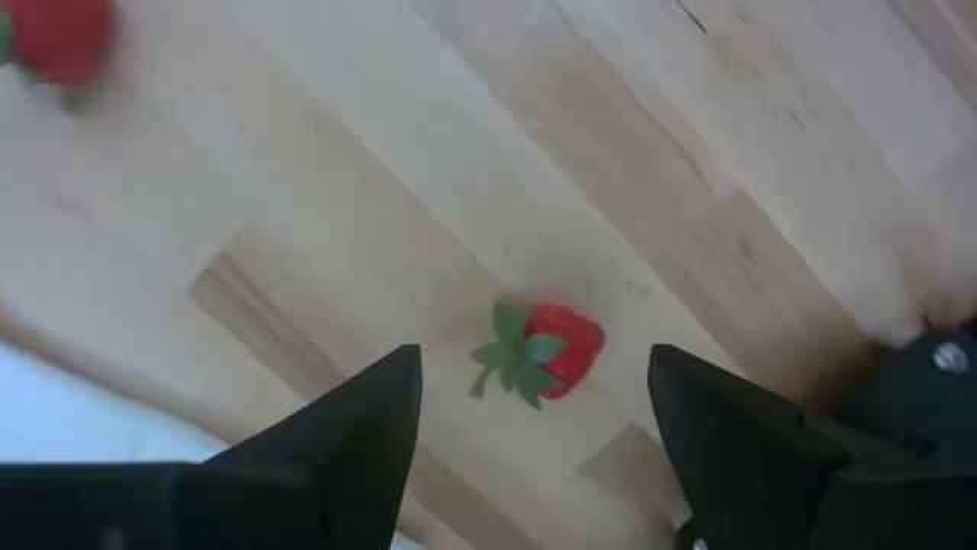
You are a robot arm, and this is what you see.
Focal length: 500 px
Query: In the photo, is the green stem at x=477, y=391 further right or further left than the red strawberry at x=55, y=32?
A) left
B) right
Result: B
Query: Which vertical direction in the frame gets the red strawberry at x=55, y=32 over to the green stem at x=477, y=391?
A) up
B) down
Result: B
